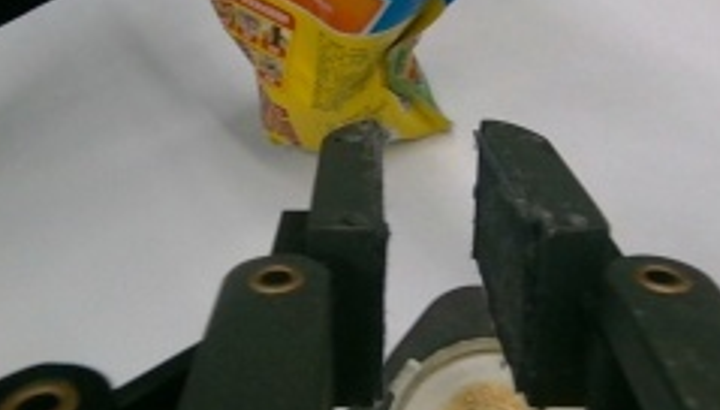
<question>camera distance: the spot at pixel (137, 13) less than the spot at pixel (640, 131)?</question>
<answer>no</answer>
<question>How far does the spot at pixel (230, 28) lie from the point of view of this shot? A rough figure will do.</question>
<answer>About 29 cm.</answer>
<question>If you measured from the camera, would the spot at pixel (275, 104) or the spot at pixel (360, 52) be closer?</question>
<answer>The spot at pixel (360, 52) is nearer the lens.</answer>
